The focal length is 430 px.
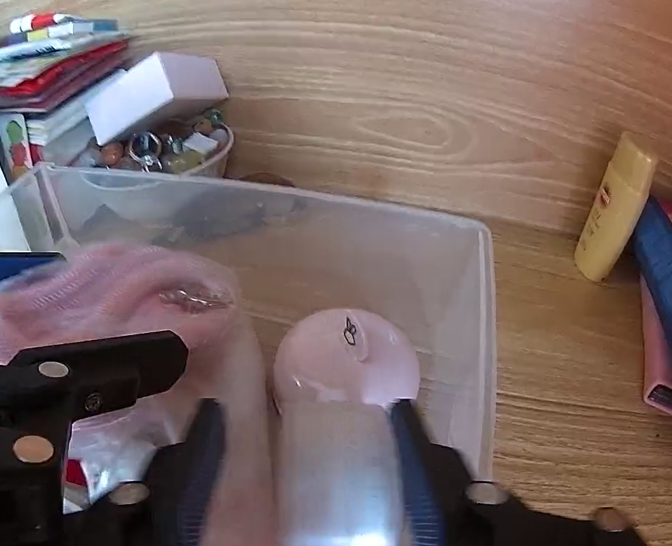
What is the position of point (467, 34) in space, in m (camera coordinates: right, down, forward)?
(0.085, -0.151, 0.236)

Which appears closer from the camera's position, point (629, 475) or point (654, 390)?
point (629, 475)

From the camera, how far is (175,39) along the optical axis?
0.895 feet

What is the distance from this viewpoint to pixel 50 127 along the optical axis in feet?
0.73

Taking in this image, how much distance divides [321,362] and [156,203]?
0.12m

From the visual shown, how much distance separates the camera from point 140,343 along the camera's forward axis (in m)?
0.11

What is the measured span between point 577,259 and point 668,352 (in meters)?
0.10

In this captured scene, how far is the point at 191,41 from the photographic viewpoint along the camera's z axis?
272mm

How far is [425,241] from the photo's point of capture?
18.9 cm

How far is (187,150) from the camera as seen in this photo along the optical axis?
0.26 m

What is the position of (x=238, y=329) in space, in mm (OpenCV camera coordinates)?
(-39, 22, 169)

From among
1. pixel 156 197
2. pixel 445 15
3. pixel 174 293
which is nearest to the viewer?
pixel 174 293

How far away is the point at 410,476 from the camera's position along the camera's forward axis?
9.1 centimetres

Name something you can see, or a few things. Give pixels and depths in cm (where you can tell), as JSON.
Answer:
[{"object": "yellow bottle", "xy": [612, 218], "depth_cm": 23.6}, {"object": "clear plastic bin", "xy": [478, 329]}]

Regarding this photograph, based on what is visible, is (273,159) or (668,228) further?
(273,159)

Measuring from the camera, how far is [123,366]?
101 mm

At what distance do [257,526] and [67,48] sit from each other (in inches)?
11.18

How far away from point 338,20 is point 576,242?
235 mm
